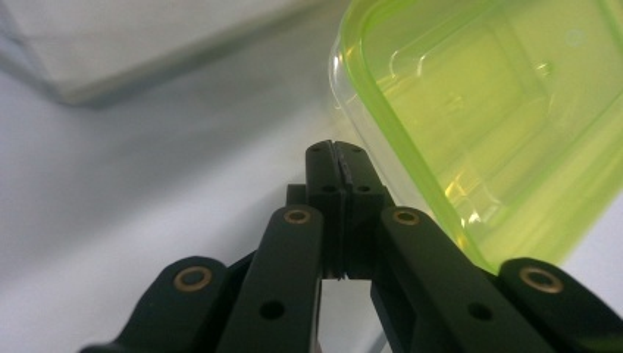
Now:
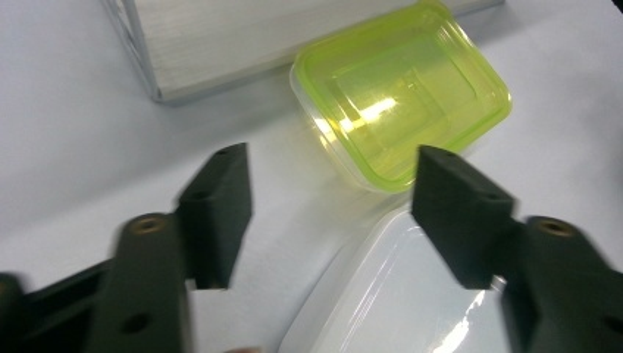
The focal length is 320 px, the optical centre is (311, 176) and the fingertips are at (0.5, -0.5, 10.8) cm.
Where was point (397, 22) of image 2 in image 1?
out of view
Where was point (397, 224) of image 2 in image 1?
out of view
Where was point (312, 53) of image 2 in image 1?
[374, 13]
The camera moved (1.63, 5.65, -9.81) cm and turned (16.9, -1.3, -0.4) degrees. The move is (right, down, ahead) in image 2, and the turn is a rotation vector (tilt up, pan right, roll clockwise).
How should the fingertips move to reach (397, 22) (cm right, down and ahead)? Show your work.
In image 1: out of view, so can't triangulate
Depth ≈ 23.2 cm
Right of the camera = (x − centre x) × depth ÷ focal length = (397 − 311) × 23.2 ÷ 320 = 6.2 cm
Down from the camera = (y − centre y) × depth ÷ focal length = (22 − 176) × 23.2 ÷ 320 = -11.2 cm
From the fingertips = (right, down, depth) − fingertips = (6.2, -11.2, 23.2) − (0.5, -0.5, 10.8) = (5.7, -10.7, 12.4) cm
Between the fingers? no
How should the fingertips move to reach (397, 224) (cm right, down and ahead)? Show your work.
In image 1: out of view, so can't triangulate
Depth ≈ 16.1 cm
Right of the camera = (x − centre x) × depth ÷ focal length = (397 − 311) × 16.1 ÷ 320 = 4.3 cm
Down from the camera = (y − centre y) × depth ÷ focal length = (224 − 176) × 16.1 ÷ 320 = 2.4 cm
From the fingertips = (right, down, depth) − fingertips = (4.3, 2.4, 16.1) − (0.5, -0.5, 10.8) = (3.8, 2.9, 5.3) cm
Between the fingers? no
